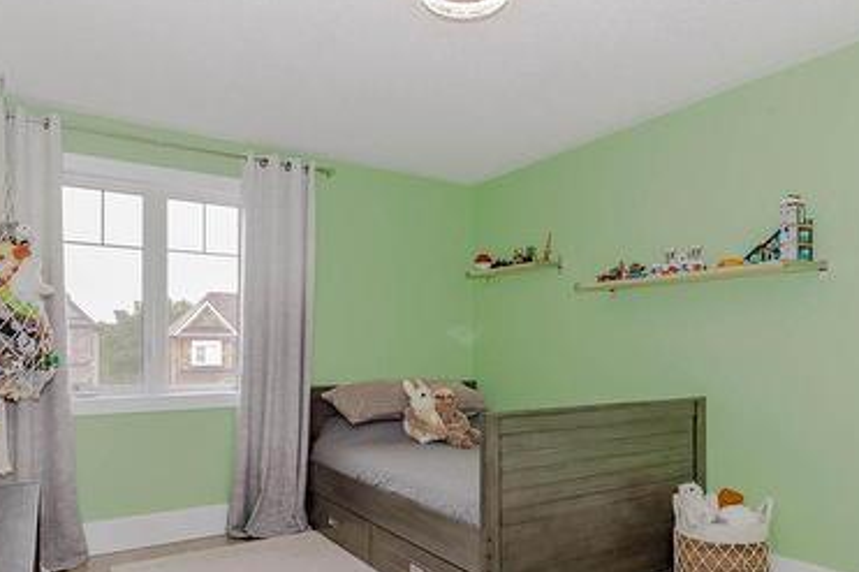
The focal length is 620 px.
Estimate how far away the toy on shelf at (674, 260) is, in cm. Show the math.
Endpoints: (649, 268), (705, 262)
Real size: about 26.9 cm
Apparent size = sqrt((705 - 649)^2 + (268 - 262)^2) = 56 px
Depth = focal length * real size / apparent size = 620 * 26.9 / 56 = 297.8 cm
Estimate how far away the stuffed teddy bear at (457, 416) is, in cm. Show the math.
Endpoints: (434, 389), (473, 447)
Real size: about 40.7 cm
Apparent size = sqrt((473 - 434)^2 + (447 - 389)^2) = 70 px
Depth = focal length * real size / apparent size = 620 * 40.7 / 70 = 360.5 cm
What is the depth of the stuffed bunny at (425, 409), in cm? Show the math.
Endpoints: (416, 378), (426, 444)
Real size: about 38.4 cm
Apparent size = sqrt((426 - 416)^2 + (444 - 378)^2) = 67 px
Depth = focal length * real size / apparent size = 620 * 38.4 / 67 = 355.3 cm
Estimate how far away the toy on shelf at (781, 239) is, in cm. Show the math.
Endpoints: (743, 255), (815, 255)
Real size: about 28.7 cm
Apparent size = 815 - 743 = 72 px
Depth = focal length * real size / apparent size = 620 * 28.7 / 72 = 247.1 cm
